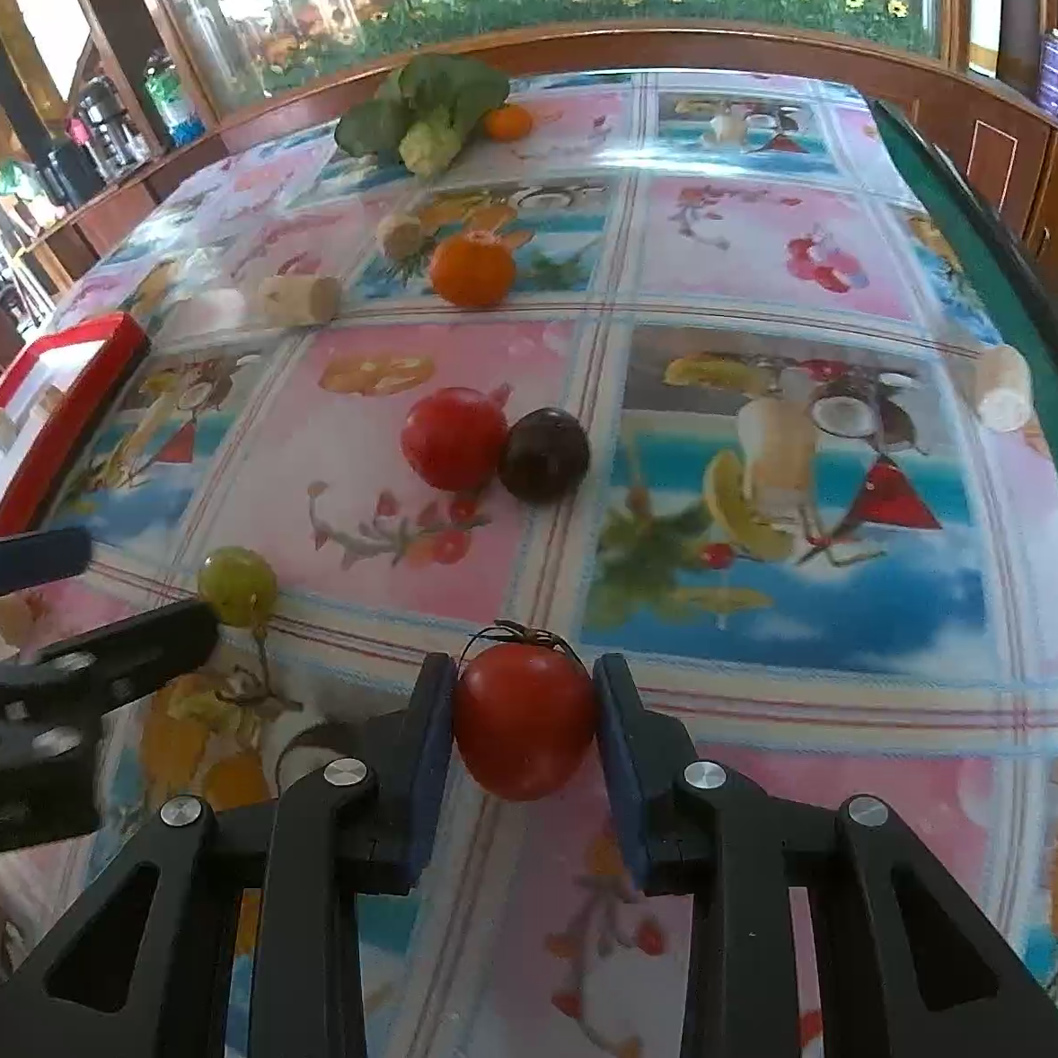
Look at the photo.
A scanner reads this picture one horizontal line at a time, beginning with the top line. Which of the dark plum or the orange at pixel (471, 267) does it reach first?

the orange

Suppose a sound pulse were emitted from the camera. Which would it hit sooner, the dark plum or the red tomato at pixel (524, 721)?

the red tomato

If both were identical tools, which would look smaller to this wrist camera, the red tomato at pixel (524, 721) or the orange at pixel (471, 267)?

the orange

